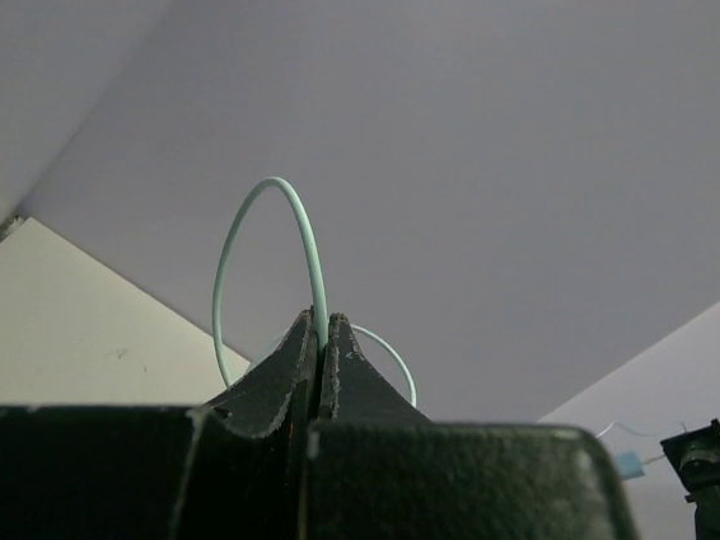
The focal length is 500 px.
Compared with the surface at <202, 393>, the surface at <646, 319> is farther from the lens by 22.9 cm.
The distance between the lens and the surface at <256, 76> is 79.4 cm.
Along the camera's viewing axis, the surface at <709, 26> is 77.6 cm out.
